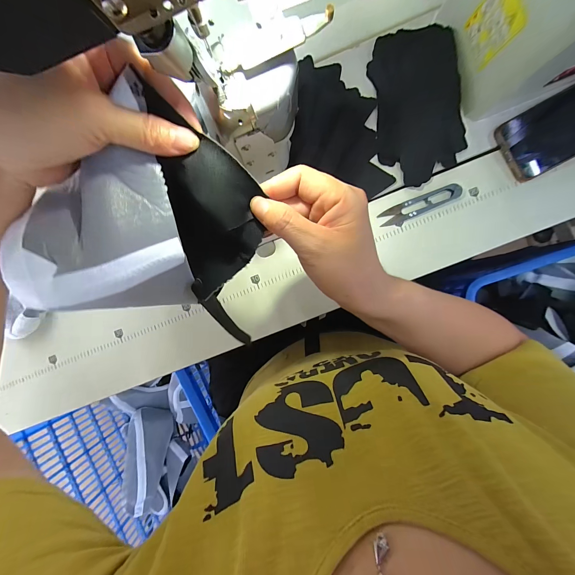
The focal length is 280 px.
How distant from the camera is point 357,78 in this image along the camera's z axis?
1.105 feet

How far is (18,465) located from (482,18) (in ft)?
1.852

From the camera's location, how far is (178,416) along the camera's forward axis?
859 mm

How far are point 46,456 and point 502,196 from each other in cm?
103.2

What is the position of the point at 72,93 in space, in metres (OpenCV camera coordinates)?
(-0.102, -0.092, 0.130)

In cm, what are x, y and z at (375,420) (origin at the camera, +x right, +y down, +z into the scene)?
(6.4, 9.7, 20.2)

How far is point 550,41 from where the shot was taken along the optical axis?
0.229 meters

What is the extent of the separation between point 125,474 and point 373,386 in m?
0.915

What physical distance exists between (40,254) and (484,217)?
441mm

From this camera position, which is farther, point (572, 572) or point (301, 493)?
point (301, 493)

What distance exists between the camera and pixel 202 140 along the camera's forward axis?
0.593ft

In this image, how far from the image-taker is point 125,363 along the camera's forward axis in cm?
37.4

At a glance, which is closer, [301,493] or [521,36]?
[301,493]

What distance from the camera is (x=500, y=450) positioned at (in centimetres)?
16.4

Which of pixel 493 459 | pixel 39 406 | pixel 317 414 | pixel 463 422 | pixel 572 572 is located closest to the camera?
pixel 572 572

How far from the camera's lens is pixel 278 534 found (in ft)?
0.526

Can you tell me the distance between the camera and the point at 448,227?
0.357 metres

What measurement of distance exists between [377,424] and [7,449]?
284mm

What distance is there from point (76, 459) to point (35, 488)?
2.300ft

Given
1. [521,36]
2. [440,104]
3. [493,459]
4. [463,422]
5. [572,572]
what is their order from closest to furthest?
[572,572] → [493,459] → [463,422] → [521,36] → [440,104]

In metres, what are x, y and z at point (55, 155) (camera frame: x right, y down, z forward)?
(-0.119, -0.067, 0.141)

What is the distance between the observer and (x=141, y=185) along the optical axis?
174 mm

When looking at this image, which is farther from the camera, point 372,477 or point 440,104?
point 440,104
